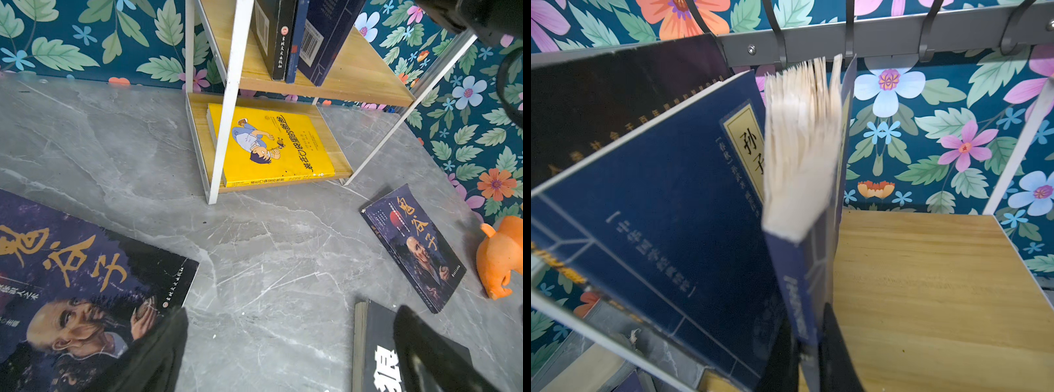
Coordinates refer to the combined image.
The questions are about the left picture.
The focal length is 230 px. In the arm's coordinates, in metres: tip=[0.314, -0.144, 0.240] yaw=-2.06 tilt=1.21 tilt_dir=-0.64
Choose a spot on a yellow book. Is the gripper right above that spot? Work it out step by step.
Yellow book: pixel (272, 146)
Spot straight below the gripper: (212, 373)
Error right in the picture ≈ 0.030 m
Error up in the picture ≈ 0.296 m
Picture right, in the arm's axes = (cos(yaw), sin(yaw)) = (cos(-2.06), sin(-2.06)) = (-0.470, -0.883)
Picture up, in the arm's axes = (-sin(yaw), cos(yaw)) = (0.883, -0.470)
Move = error right × picture right + error up × picture up = 0.030 × (-0.470, -0.883) + 0.296 × (0.883, -0.470) = (0.247, -0.166) m
Target = tip + move = (0.314, -0.144) + (0.247, -0.166) = (0.561, -0.310) m
Length of the move = √(0.247² + (-0.166)²) = 0.298 m
Lined up (within 0.02 m)? 0.298 ≥ 0.02, so no
